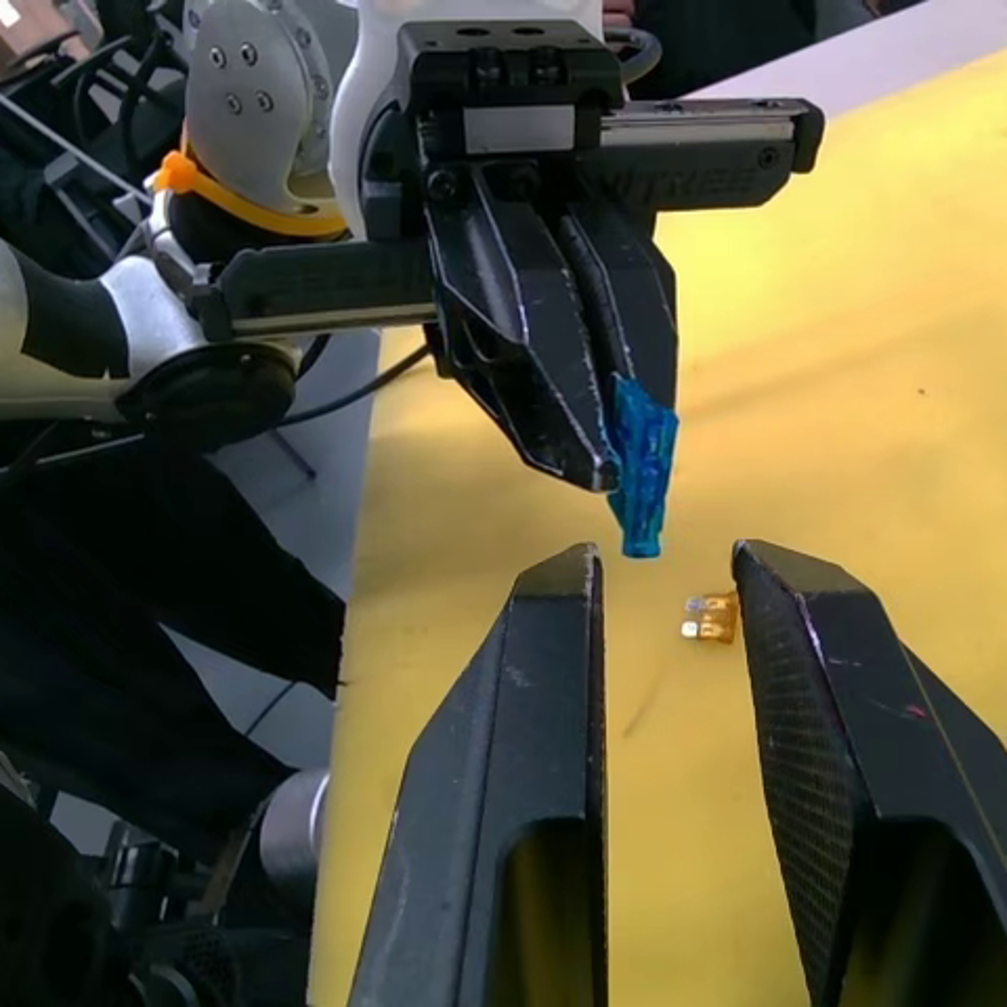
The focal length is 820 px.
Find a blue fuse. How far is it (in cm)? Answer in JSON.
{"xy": [645, 424], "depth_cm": 10.0}
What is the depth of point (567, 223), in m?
0.137
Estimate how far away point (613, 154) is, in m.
0.146
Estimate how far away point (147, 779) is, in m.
0.914
